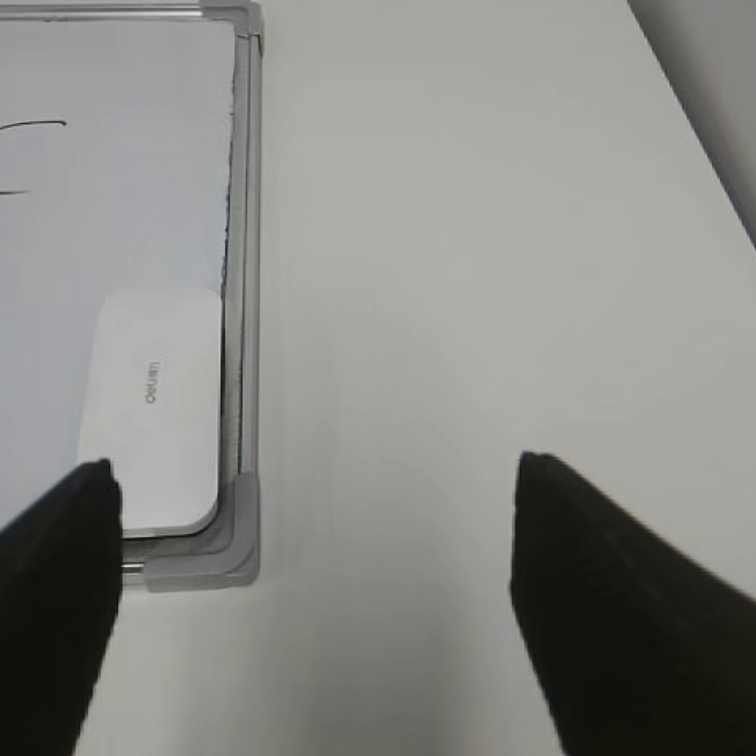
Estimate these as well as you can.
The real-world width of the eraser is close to seven centimetres.
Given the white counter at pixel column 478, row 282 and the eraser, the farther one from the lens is the white counter.
